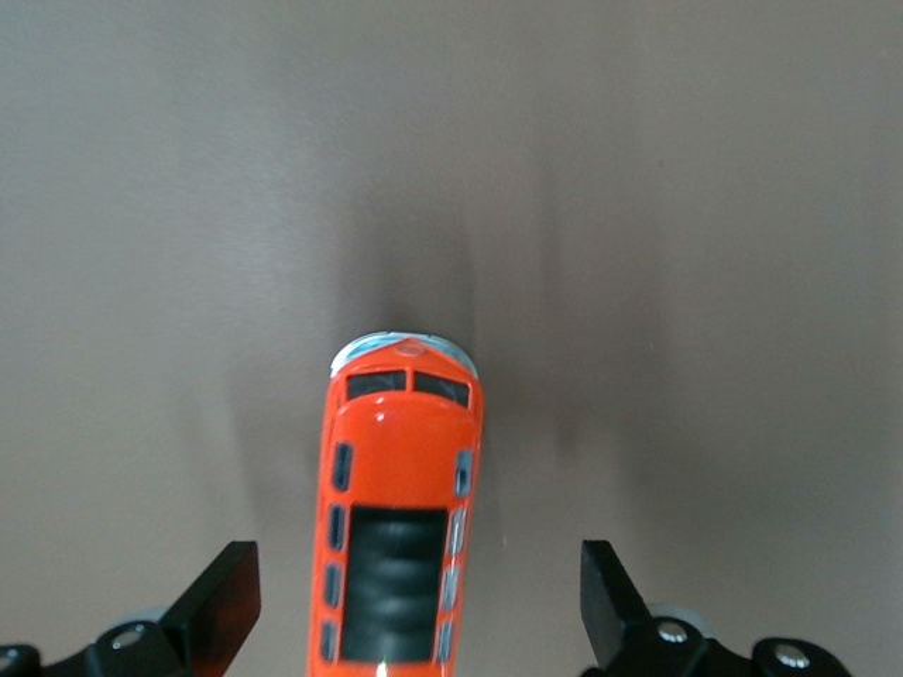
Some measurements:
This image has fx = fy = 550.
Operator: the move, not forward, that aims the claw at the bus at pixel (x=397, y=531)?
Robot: 6 millimetres to the left, then 10 millimetres up
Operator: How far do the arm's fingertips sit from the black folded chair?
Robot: black folded chair not visible
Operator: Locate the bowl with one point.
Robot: no bowl visible
